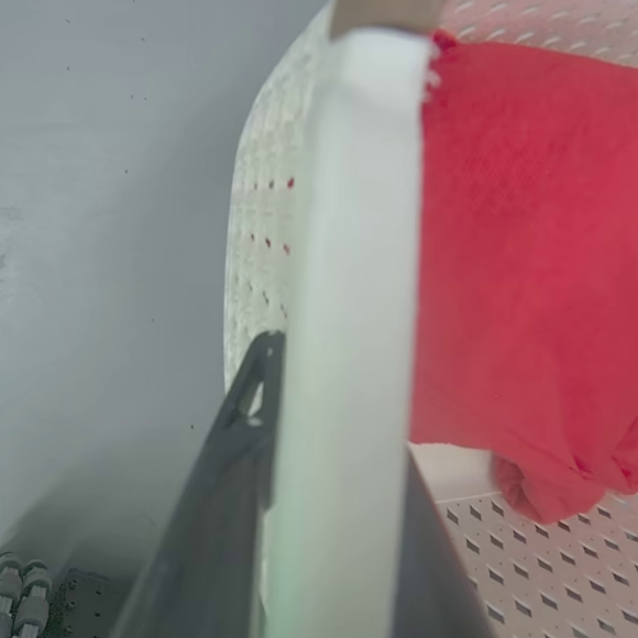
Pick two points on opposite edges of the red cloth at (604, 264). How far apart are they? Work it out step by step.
True span ≈ 18.1 cm
Endpoints: (596, 501), (612, 65)
Span in pixels = √((612 − 596)² + (501 − 65)²) = 436 px
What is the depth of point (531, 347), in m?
0.20
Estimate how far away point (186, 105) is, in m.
0.23
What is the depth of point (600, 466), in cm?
22.1
